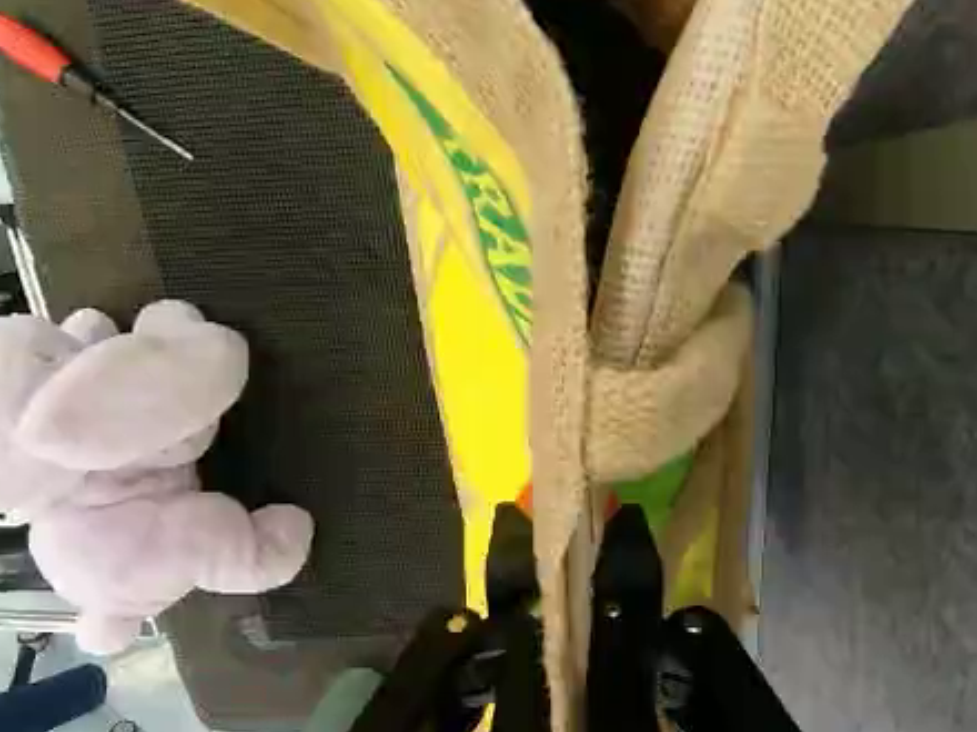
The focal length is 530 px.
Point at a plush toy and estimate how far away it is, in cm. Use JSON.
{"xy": [74, 427], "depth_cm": 32.4}
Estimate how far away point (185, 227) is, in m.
0.431
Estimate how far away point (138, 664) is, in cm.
129.6
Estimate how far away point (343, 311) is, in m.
0.449
